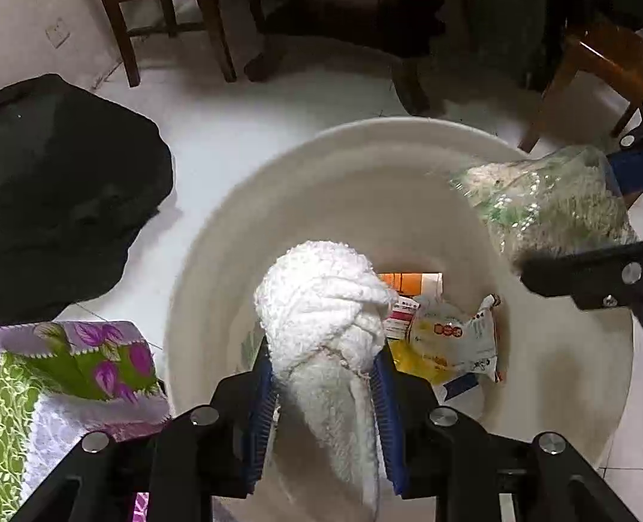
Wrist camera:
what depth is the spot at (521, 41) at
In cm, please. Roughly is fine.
Its depth is about 98 centimetres.
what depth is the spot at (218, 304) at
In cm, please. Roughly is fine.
Its depth is about 21 centimetres.
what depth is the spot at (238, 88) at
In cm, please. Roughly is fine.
Its depth is about 105 centimetres.
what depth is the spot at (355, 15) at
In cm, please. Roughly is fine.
Its depth is about 89 centimetres.
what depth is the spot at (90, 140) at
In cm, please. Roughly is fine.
Its depth is about 77 centimetres.
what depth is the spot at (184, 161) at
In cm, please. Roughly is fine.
Its depth is about 94 centimetres.
